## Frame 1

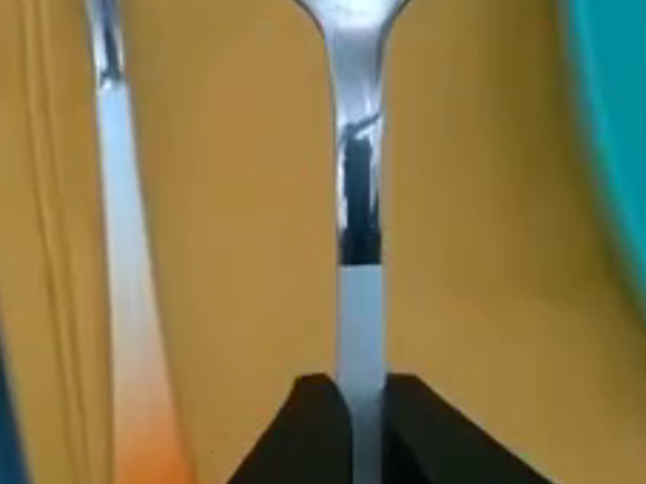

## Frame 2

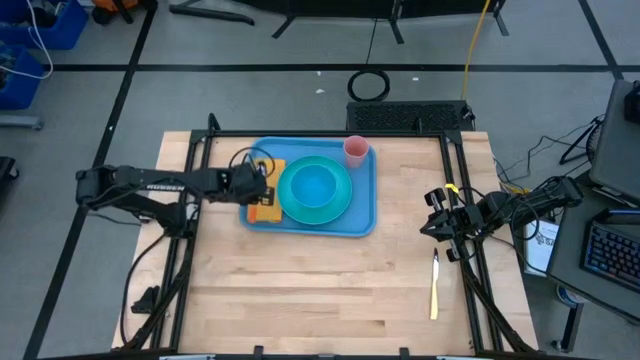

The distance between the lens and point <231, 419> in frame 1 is 6.2 inches.
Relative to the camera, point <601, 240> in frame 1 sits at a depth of 7.2 inches.
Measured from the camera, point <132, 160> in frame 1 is 6.2 inches away.
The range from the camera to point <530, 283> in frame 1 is 7.1 inches.
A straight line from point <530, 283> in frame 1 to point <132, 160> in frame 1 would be 3.1 inches long.
